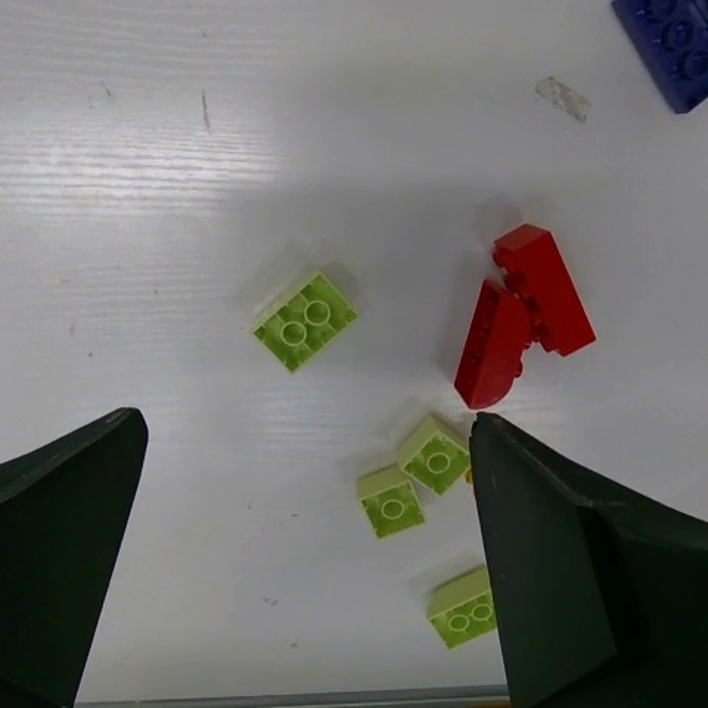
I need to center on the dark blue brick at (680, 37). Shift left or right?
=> right
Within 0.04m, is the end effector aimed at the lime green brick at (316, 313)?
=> no
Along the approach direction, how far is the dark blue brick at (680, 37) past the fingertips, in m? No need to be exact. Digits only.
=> 0.20
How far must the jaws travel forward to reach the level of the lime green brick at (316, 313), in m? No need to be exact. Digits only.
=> 0.12
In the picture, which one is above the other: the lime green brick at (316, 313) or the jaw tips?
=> the lime green brick at (316, 313)
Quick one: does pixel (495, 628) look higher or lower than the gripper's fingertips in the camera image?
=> lower
